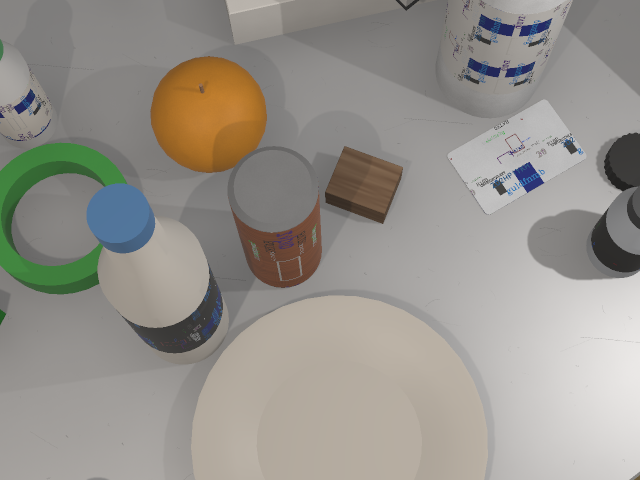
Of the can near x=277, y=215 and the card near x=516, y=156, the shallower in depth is the can.
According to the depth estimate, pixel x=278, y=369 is 70 centimeters from the camera.
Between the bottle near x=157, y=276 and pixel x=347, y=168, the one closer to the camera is the bottle near x=157, y=276.
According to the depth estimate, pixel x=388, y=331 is 70 centimeters from the camera.
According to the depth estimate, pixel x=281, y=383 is 70 centimeters from the camera.
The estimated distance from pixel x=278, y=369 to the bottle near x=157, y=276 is 17 centimeters.
